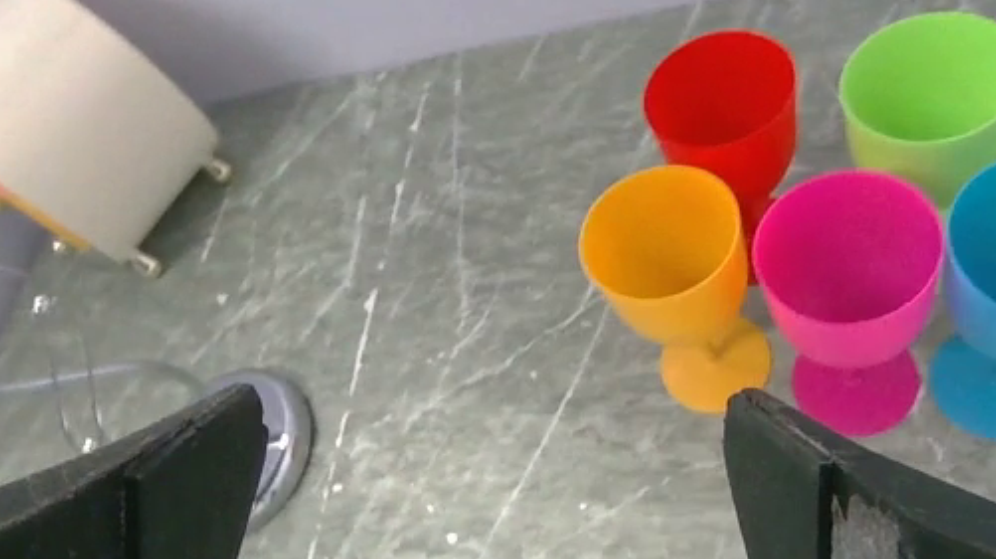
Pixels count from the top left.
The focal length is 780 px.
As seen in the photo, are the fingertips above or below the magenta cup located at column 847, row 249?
below

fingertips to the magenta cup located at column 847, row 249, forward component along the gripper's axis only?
around 200 millimetres

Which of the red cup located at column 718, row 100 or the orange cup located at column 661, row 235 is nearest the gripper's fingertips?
the orange cup

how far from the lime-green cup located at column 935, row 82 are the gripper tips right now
around 383 millimetres

